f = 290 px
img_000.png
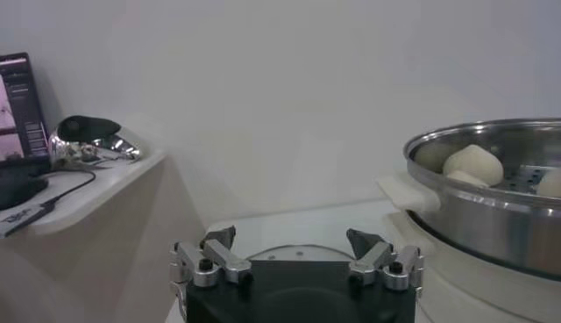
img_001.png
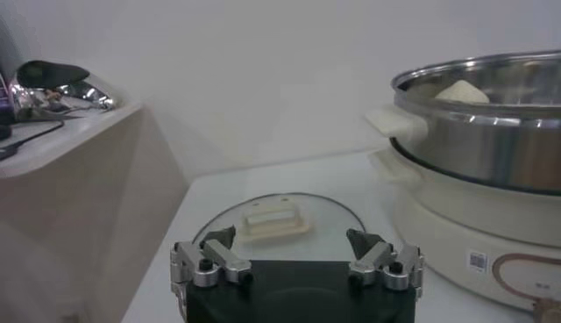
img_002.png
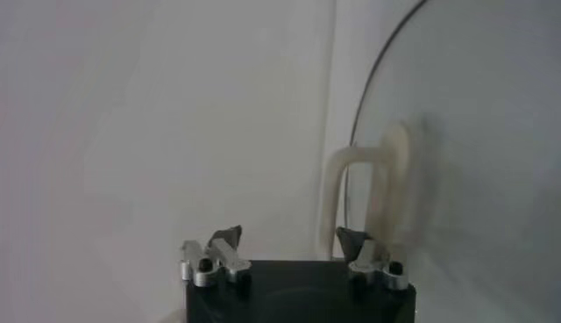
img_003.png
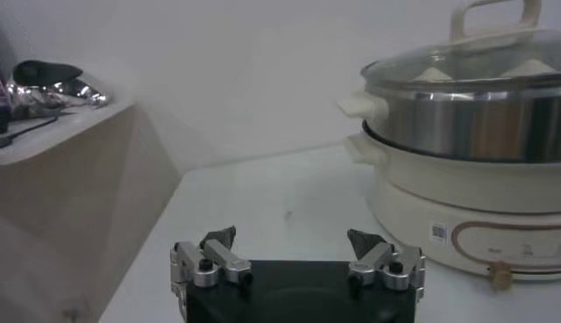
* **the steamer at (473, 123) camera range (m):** 0.250
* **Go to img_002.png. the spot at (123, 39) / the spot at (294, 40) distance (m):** 0.237
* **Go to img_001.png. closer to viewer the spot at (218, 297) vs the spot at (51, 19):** spot at (218, 297)
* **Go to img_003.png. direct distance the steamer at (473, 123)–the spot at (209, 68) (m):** 0.548
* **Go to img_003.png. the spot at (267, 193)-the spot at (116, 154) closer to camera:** spot at (267, 193)
